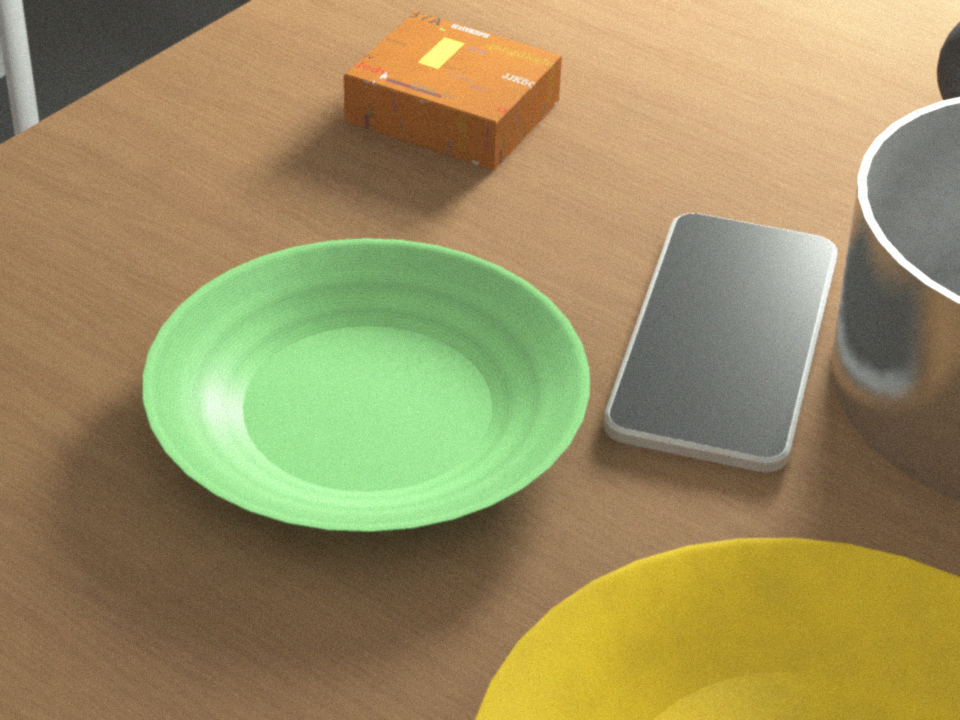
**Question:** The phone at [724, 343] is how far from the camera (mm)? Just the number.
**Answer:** 849

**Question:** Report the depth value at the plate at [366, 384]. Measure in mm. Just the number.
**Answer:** 828

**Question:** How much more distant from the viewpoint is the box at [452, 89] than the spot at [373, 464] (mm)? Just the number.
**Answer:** 169

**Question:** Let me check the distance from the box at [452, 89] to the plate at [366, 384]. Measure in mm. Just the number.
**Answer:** 197

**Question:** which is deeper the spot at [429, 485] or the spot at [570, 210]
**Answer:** spot at [570, 210]

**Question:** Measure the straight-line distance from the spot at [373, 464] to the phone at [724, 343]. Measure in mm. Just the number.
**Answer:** 167

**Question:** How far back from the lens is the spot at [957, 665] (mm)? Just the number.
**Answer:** 709

